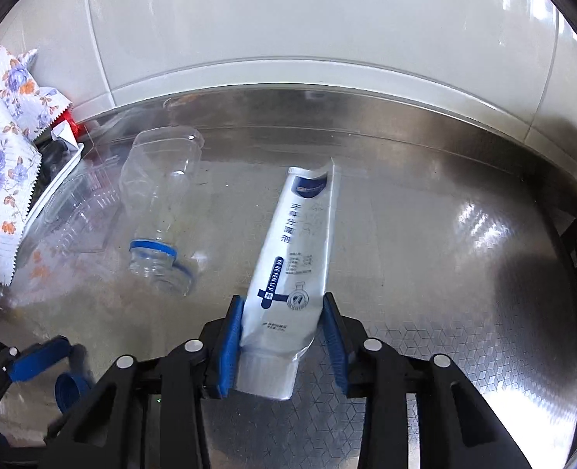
quick q: point 167,68 farther from cam than point 307,397? Write 1 for yes and 0 for no.
Answer:
1
depth of point 412,318
Answer:
Looks like 4.7 in.
Point 385,372 or point 361,80: which one is nearer the camera?
Answer:
That would be point 385,372.
What is the distance between the camera and point 210,433?
Answer:
Estimated at 3.3 in.
